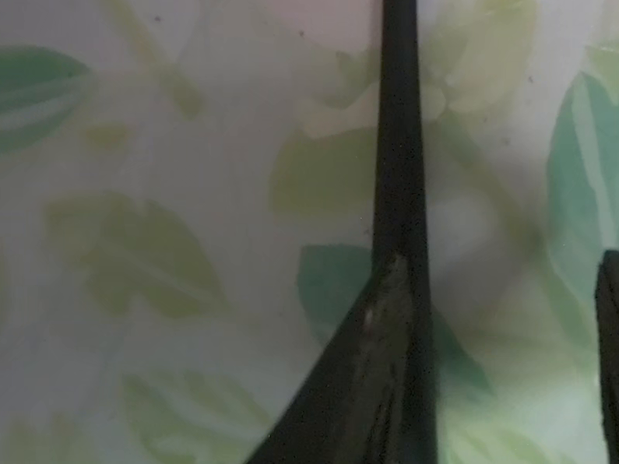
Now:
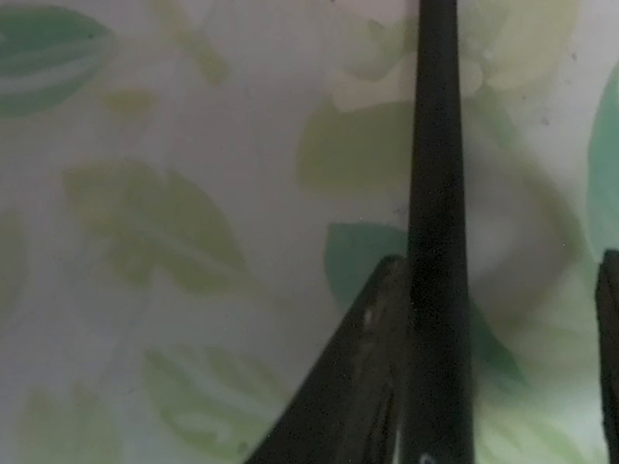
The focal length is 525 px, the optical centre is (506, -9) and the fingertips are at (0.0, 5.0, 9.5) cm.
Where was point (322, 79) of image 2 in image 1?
[293, 108]
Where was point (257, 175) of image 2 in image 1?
[231, 202]
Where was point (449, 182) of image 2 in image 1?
[414, 202]
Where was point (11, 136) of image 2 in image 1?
out of view
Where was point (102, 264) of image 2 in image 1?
[83, 293]
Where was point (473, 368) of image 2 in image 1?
[438, 379]
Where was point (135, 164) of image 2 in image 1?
[113, 196]
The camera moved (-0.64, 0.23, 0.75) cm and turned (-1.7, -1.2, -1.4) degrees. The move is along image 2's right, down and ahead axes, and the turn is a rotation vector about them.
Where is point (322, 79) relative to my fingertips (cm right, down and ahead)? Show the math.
Match in image 1: (293, 108)
Lens distortion: small
With the camera's turn undone = (293, 108) rotated by (1.7, 1.2, 1.4) degrees = (304, 86)
Shift in x = 304 - 322 = -18 px
Pixels from centre = 304 - 506 = -202 px
Depth = (focal length × move right - pixels from centre × move ahead) / shift = (525 × (-0.64) - (-202) × 0.75) / (-18) = (-336 - (-151.5)) / (-18) = -184.5 / (-18) = 10.2 cm
Right of the camera = (x - centre x) × depth / focal length = (322 - 506) × 10.2 / 525 = -3.6 cm
Down from the camera = (y - centre y) × depth / focal length = (79 - (-9)) × 10.2 / 525 = 1.7 cm
Offset = (right, down, depth) - fingertips = (-3.6, 1.7, 10.2) - (0.0, 5.0, 9.5) = (-3.6, -3.3, 0.7) cm
Would the fingertips close on that exact spot? no
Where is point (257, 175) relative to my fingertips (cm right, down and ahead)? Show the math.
Match in image 1: (231, 202)
Lens distortion: small
With the camera's turn undone = (231, 202) rotated by (1.7, 1.2, 1.4) degrees = (243, 176)
Shift in x = 243 - 257 = -14 px
Pixels from centre = 243 - 506 = -263 px
Depth = (focal length × move right - pixels from centre × move ahead) / shift = (525 × (-0.64) - (-263) × 0.75) / (-14) = (-336 - (-197.25)) / (-14) = -138.75 / (-14) = 9.9 cm
Right of the camera ≈ -4.7 cm
Down from the camera ≈ 3.3 cm
Offset = (right, down, depth) - fingertips = (-4.7, 3.3, 9.9) - (0.0, 5.0, 9.5) = (-4.7, -1.7, 0.4) cm
Would the fingertips close on that exact spot? maybe
